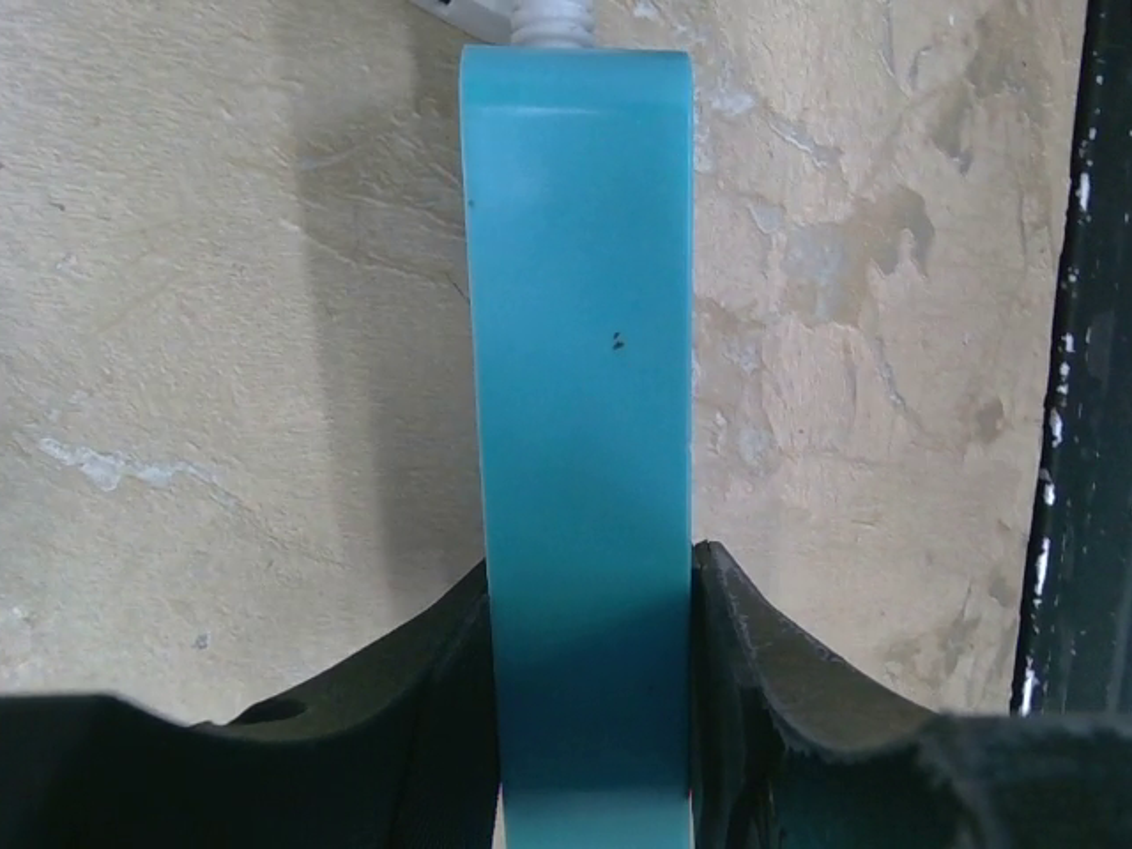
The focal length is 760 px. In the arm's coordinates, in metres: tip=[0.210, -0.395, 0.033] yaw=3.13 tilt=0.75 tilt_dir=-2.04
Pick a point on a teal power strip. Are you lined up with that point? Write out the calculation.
Teal power strip: at (577, 115)
Going straight down, the gripper lands at: (580, 525)
Gap right in the picture ≈ -0.019 m
Gap up in the picture ≈ 0.071 m
Picture right, in the arm's axes = (cos(yaw), sin(yaw)) = (cos(3.13), sin(3.13)) = (-1.000, 0.012)
Picture up, in the arm's axes = (-sin(yaw), cos(yaw)) = (-0.012, -1.000)
Move = gap right × picture right + gap up × picture up = -0.019 × (-1.000, 0.012) + 0.071 × (-0.012, -1.000) = (0.018, -0.071) m
New position = tip + move = (0.210, -0.395) + (0.018, -0.071) = (0.228, -0.466) m
Length of the move = √(0.018² + (-0.071)²) = 0.073 m
Lined up (within 0.02 m)? 0.073 ≥ 0.02, so no
